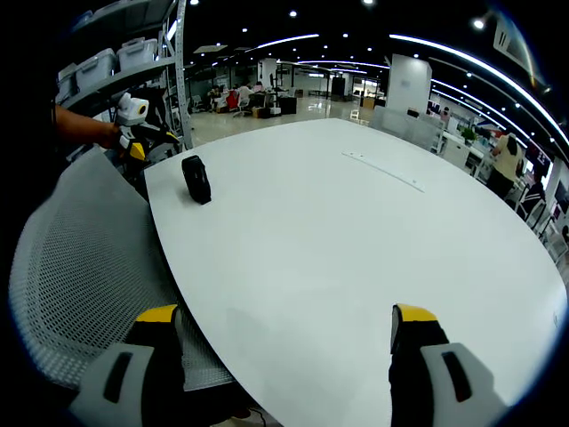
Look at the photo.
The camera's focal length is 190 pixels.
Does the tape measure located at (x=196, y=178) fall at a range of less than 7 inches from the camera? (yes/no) no
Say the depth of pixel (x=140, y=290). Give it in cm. The depth is 17.7 centimeters.
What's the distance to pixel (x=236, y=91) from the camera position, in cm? The depth is 424.9 centimeters.
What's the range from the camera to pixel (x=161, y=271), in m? It's about 0.256 meters away.
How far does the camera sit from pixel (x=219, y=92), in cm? 483.0 centimeters.
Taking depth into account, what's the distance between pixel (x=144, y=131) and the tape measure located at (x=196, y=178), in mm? They're about 227 millimeters apart.
